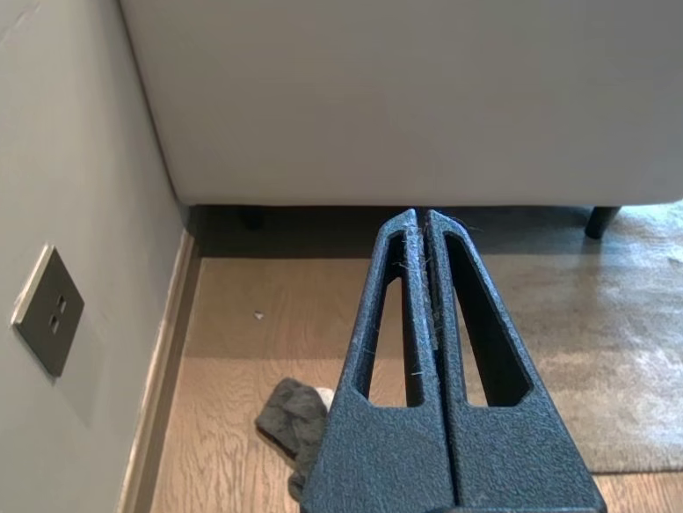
From where the picture was taken, the cloth at [292, 420] is about 787 mm away.
The distance between the camera and the surface at [192, 365] comes out to 895 mm.
In the real scene, the surface at [379, 15] and the surface at [188, 331] are separated by 560 mm, point to point.
In camera coordinates, the surface at [613, 48] has a depth of 720 mm.
The distance between the lens and the surface at [399, 39] is 711 mm.
